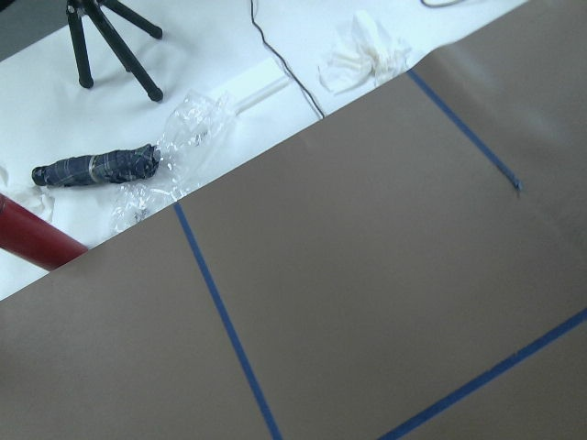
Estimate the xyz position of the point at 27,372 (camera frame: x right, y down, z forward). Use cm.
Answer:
(-34.4, 19.4, 54.9)

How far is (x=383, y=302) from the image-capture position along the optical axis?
1.657ft

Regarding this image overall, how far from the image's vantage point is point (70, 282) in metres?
0.594

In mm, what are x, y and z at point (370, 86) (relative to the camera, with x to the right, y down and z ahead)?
(138, -247, 775)

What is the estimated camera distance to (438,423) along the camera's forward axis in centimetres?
44.2

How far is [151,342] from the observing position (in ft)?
1.760

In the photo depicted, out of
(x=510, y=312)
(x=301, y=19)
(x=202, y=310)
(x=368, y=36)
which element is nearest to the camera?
(x=510, y=312)

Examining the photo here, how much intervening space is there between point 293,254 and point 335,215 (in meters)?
0.076

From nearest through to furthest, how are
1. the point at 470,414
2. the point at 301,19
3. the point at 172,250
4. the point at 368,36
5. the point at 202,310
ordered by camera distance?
the point at 470,414
the point at 202,310
the point at 172,250
the point at 368,36
the point at 301,19

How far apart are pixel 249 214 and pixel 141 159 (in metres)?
0.269

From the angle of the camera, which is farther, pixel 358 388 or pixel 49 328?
pixel 49 328

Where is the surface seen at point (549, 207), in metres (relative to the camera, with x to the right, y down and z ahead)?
(0.311, -0.018, 0.517)

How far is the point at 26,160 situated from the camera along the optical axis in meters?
0.854

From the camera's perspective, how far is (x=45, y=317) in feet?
1.896

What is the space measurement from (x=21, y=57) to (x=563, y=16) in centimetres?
110.5

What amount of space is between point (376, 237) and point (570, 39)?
0.417 meters

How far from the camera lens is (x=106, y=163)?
2.464ft

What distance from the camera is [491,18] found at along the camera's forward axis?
79.8 centimetres

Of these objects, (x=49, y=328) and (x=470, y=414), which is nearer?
(x=470, y=414)

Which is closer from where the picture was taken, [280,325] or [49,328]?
[280,325]

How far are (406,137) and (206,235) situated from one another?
1.014ft

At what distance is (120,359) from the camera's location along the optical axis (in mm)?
534

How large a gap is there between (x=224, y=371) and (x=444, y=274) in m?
0.285
